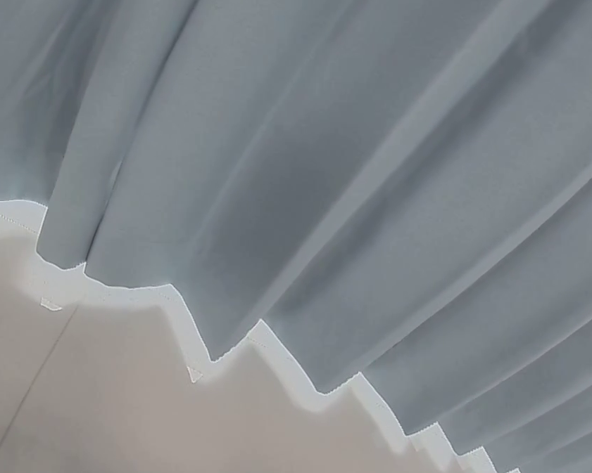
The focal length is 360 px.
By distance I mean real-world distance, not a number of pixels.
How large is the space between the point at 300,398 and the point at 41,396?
0.374 m

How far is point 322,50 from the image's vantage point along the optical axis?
380mm

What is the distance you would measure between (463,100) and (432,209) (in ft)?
0.431

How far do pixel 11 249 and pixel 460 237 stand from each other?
0.564 meters

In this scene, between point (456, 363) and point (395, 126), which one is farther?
point (456, 363)

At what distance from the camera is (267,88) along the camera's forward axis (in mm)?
374

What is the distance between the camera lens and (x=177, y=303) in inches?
20.43

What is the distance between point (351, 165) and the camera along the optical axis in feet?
1.128

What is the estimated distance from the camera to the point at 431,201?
1.453ft

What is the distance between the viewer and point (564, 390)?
542 mm

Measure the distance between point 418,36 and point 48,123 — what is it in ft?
1.365

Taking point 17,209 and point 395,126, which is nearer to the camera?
point 395,126

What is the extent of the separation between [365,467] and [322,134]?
1.576ft

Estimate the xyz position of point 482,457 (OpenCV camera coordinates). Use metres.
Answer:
(0.481, 0.499, 0.744)

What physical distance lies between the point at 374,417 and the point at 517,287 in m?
0.330

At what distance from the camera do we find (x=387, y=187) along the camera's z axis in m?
0.469

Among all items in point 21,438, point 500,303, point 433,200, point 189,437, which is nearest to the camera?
point 21,438

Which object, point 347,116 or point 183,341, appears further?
point 183,341

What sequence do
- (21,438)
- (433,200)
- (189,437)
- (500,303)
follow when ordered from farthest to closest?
(500,303), (433,200), (189,437), (21,438)

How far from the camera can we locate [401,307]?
46.3 centimetres

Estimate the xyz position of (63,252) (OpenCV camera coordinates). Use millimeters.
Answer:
(-272, 6, 383)

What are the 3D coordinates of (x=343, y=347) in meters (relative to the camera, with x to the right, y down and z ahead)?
(0.070, 0.154, 0.505)

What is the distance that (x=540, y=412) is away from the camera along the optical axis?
565 mm
